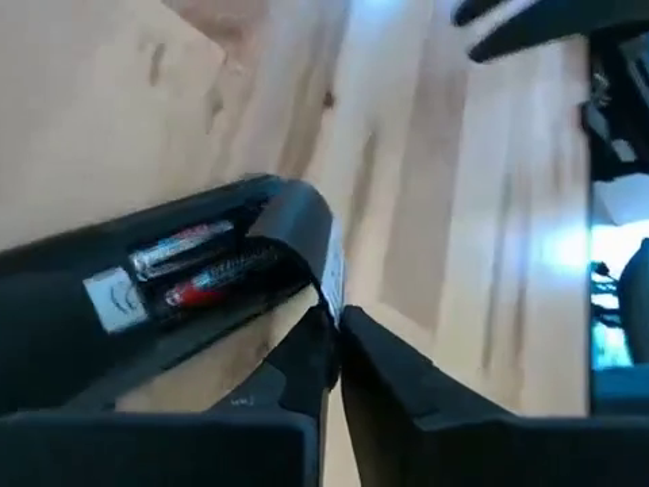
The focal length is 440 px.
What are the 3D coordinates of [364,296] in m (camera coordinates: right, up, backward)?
(0.016, -0.022, -0.181)

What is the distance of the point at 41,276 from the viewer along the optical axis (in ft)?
0.304

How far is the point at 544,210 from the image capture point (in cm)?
31.0

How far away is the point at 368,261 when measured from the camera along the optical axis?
0.606 ft

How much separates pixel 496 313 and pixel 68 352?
21.9 cm

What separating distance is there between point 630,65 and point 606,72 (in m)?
0.021

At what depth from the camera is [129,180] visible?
121 millimetres

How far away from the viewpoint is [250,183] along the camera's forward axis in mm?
138

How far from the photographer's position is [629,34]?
0.431m

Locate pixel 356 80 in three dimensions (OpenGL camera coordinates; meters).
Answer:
(0.014, 0.072, -0.196)

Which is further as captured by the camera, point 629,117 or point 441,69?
point 629,117

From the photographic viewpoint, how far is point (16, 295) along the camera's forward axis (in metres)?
0.088

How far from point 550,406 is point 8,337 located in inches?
11.49

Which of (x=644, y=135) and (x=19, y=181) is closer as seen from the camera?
(x=19, y=181)

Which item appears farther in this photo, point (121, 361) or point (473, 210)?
point (473, 210)

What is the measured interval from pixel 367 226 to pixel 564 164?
233 millimetres

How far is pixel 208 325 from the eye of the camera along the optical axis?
0.119m

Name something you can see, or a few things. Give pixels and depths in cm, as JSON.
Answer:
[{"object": "black remote", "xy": [33, 340], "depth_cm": 8.8}]
